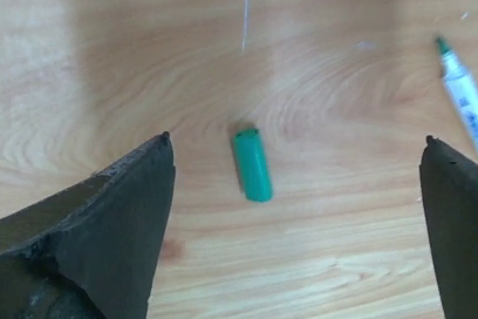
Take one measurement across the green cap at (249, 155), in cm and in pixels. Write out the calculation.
Physical span ≈ 3.3 cm
Edge pixels: (244, 130), (260, 201)
Span in pixels = √((260 - 244)² + (201 - 130)²) = 73 px
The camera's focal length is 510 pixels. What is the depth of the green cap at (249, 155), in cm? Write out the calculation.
Distance = focal length × physical span / span in pixels = 510 × 3.3 / 73 = 23.1 cm
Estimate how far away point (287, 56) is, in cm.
21.8
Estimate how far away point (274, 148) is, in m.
0.23
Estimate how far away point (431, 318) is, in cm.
27.8
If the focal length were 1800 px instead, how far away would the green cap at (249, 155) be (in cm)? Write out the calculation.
Distance = focal length × physical span / span in pixels = 1800 × 3.3 / 73 = 81.4 cm
